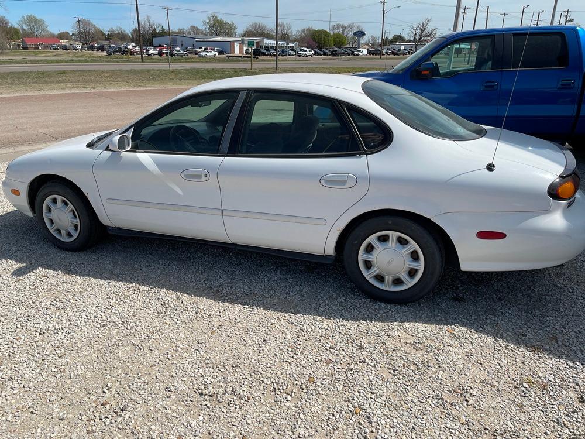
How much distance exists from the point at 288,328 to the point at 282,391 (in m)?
0.63

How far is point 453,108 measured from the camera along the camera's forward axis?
6938 mm

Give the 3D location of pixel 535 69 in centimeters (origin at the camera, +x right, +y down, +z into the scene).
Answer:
(328, -202, 661)

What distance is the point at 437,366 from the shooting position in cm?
290

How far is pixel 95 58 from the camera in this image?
59.9 metres

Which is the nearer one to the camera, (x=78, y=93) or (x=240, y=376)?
(x=240, y=376)

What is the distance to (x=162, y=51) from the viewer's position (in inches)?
2822

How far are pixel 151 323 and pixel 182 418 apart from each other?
0.99 meters

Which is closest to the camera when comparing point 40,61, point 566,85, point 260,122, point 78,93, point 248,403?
point 248,403

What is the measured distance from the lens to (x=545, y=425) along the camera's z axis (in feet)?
8.04

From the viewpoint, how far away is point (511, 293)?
3.69 metres

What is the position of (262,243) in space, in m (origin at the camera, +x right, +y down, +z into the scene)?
(-0.23, 0.19, 3.83)

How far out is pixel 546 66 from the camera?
21.7 ft

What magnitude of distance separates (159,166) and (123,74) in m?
26.0

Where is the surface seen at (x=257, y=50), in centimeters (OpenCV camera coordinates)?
(-524, -2501, 7262)

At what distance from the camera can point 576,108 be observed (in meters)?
6.48

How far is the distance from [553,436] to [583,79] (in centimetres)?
560

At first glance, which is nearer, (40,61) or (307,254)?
(307,254)

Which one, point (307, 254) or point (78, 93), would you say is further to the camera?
point (78, 93)

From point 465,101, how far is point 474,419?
210 inches

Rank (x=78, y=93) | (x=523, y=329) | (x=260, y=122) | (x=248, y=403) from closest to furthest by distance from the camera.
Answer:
(x=248, y=403) < (x=523, y=329) < (x=260, y=122) < (x=78, y=93)

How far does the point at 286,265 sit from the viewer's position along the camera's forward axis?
4254 mm

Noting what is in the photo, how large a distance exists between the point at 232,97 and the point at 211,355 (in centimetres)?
201
